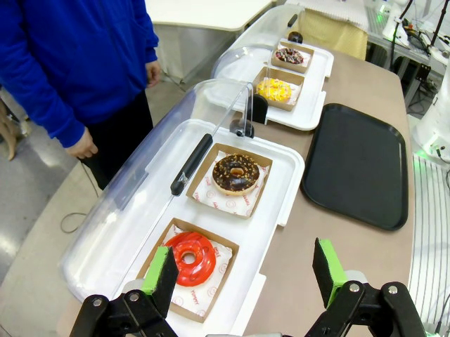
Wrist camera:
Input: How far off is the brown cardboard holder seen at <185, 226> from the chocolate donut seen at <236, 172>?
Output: Around 15.0 centimeters.
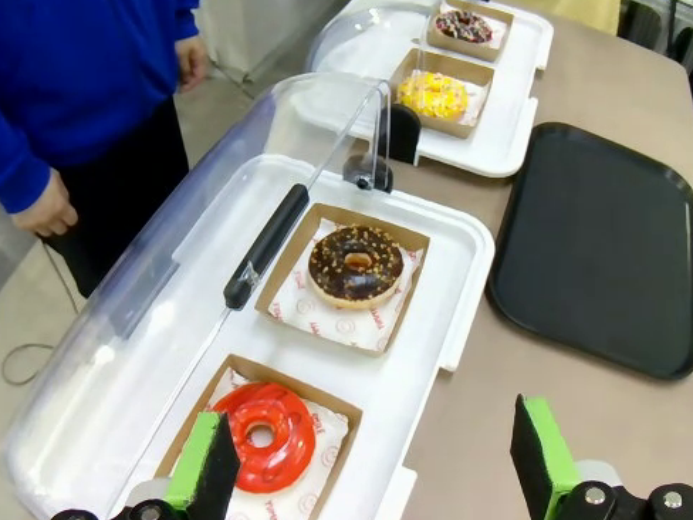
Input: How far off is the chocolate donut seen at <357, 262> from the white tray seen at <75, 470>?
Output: Around 33.8 centimeters.
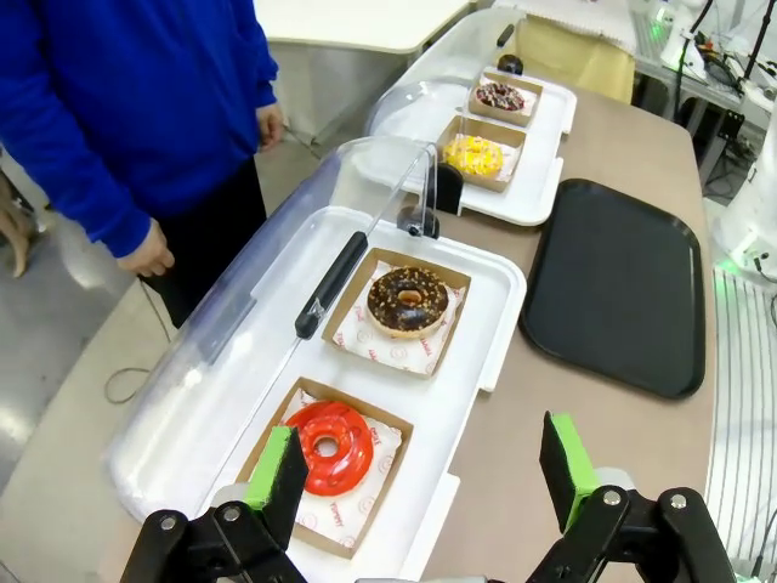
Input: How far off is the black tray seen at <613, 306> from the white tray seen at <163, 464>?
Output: Around 58.0 centimeters.
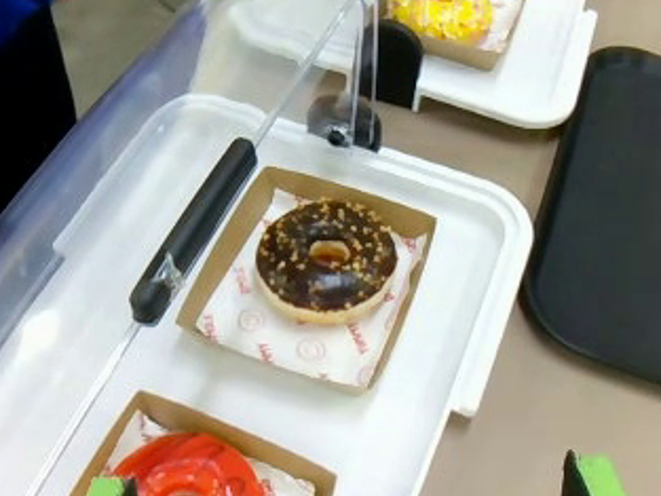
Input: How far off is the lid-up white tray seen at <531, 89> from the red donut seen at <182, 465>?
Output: Around 43.4 centimeters.
